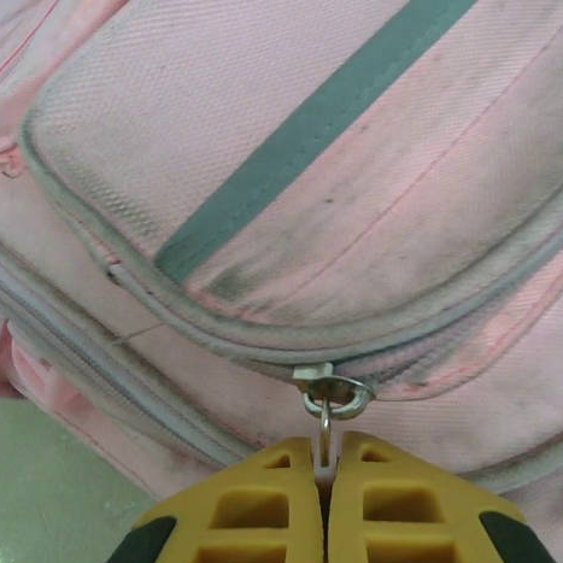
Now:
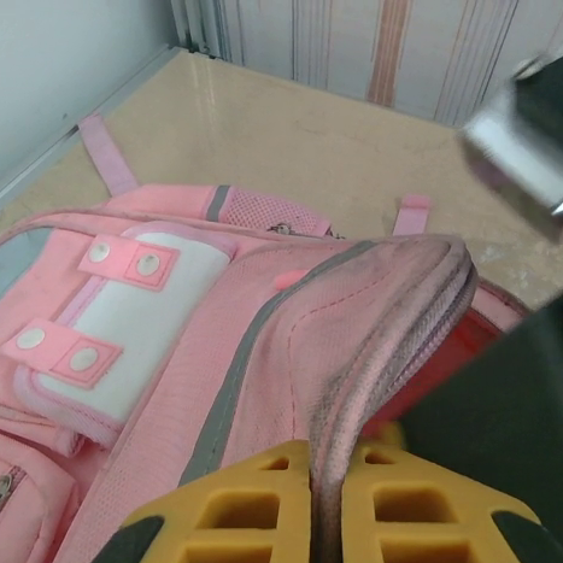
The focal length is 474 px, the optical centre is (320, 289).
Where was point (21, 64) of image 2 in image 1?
out of view
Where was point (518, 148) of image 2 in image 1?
moved
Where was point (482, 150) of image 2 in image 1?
moved
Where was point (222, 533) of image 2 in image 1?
on the gripper
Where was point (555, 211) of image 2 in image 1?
moved
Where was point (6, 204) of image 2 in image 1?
out of view
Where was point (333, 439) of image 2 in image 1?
moved
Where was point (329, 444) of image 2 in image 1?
moved
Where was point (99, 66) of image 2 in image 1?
out of view
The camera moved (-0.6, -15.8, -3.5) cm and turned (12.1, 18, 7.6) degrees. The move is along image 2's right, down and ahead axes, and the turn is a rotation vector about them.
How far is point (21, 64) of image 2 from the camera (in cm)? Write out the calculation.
In image 1: out of view, so can't triangulate
Estimated depth ≈ 45.3 cm
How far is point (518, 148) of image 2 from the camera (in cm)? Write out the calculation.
In image 1: it moved, so can't triangulate
Estimated depth ≈ 11.0 cm
